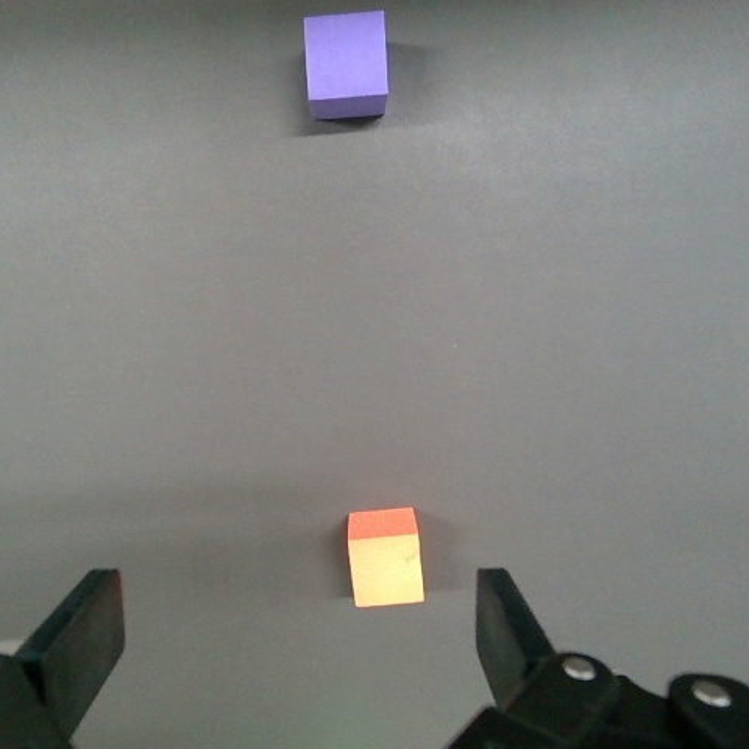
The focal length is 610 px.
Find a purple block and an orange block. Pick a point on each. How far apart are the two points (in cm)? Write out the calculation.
Purple block: at (345, 63), depth ≈ 45.6 cm
Orange block: at (384, 556), depth ≈ 52.0 cm
Gap across the image ≈ 39.5 cm
Depth gap = 52.0 - 45.6 = 6.4 cm
Straight-line distance = √(gap across the image² + depth gap²) = √(39.5² + 6.4²) = 40.0 cm
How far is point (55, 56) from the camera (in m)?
0.52
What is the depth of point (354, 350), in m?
0.55
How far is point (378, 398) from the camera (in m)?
0.56
